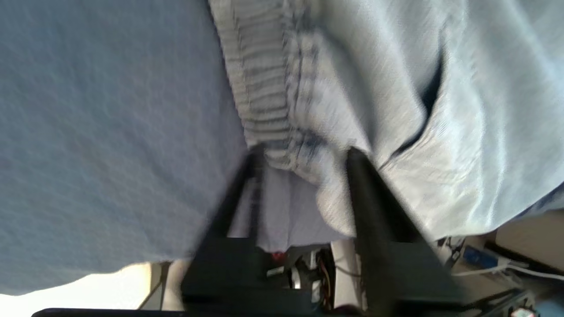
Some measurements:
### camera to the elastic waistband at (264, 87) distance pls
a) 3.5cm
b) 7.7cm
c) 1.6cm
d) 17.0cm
d

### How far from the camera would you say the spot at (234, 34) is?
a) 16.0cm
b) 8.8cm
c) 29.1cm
a

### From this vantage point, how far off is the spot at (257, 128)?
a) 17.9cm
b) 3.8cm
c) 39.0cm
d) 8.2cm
a

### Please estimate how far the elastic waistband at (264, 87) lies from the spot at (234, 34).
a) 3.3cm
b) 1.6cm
a

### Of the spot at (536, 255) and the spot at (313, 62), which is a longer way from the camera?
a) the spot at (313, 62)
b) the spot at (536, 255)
b

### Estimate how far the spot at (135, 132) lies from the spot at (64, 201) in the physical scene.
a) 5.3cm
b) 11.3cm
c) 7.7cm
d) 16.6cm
a

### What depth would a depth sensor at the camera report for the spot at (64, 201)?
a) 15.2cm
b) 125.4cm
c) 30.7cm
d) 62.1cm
a

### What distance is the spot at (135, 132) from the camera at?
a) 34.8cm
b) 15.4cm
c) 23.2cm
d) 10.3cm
b

